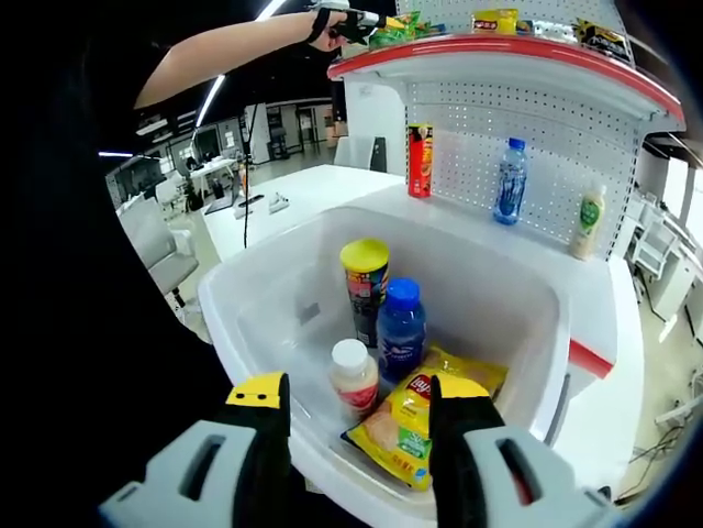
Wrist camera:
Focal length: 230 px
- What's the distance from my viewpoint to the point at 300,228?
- Approx. 380mm.
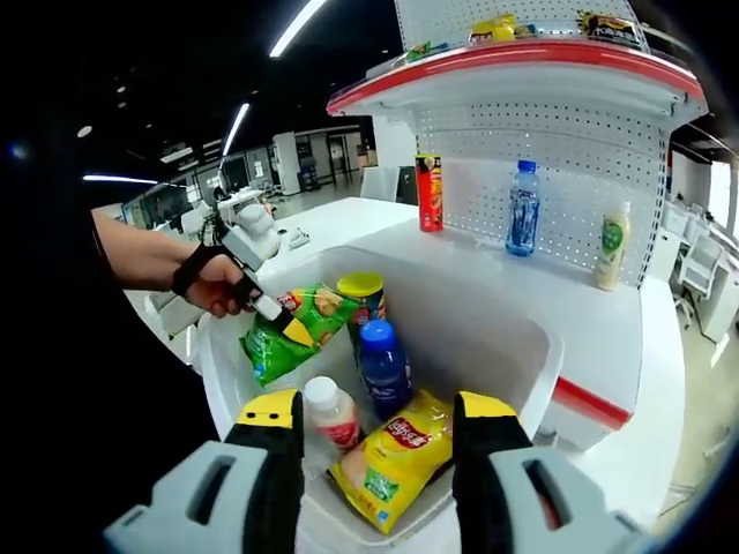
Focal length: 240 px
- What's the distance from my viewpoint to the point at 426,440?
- Approx. 223mm.
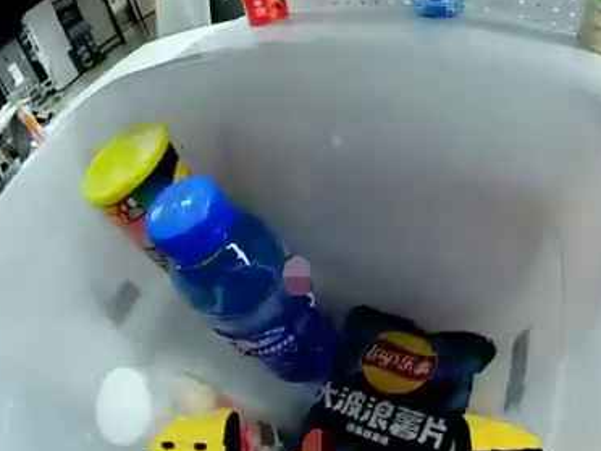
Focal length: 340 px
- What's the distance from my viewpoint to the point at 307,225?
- Approx. 252mm.
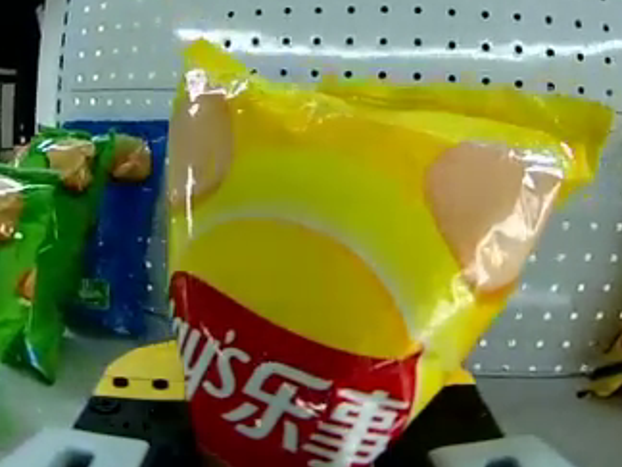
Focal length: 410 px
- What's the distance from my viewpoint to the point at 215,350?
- Approx. 72mm.
